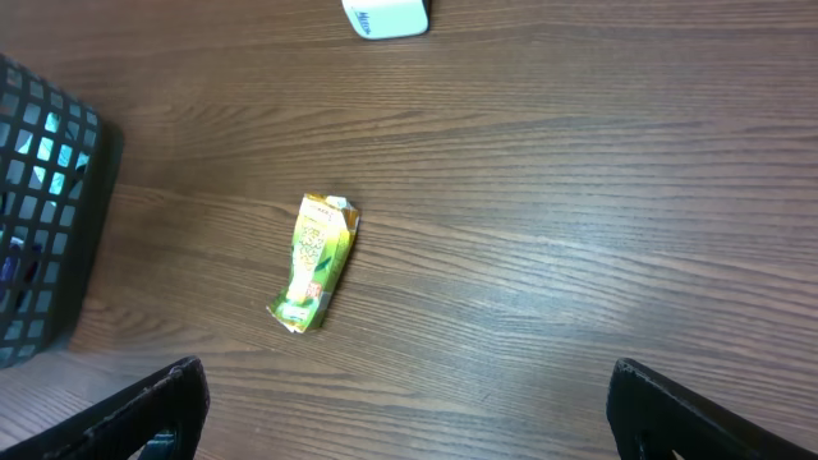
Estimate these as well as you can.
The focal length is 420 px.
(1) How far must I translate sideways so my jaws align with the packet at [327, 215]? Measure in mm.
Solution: 80 mm left or so.
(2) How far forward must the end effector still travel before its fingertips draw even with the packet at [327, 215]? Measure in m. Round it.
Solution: Close to 0.31 m.
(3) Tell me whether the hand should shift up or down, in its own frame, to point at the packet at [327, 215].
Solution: Go down.
